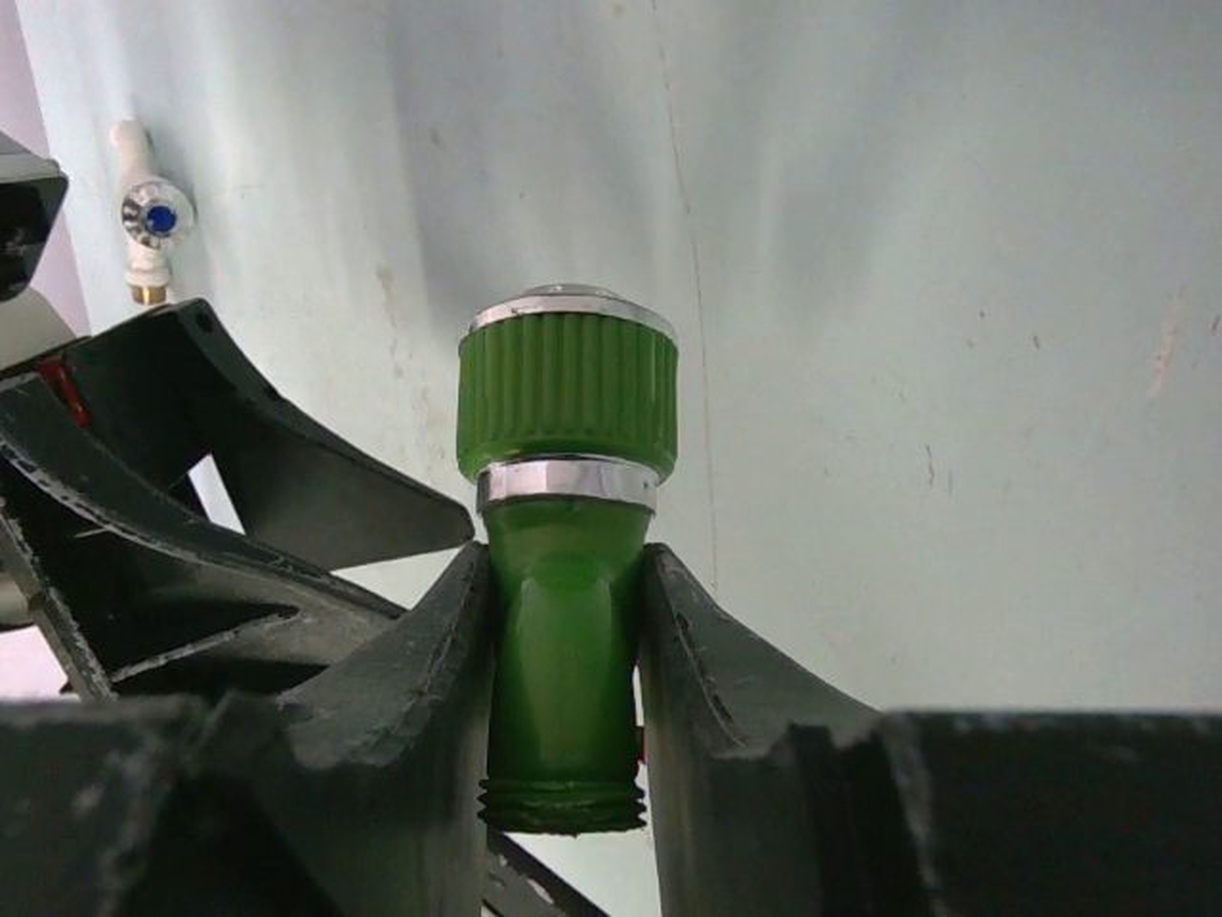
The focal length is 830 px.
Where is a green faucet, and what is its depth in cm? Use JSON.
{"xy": [568, 352], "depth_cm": 12.5}
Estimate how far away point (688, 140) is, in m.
0.23
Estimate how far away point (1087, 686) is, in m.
0.19
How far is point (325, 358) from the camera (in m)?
0.41
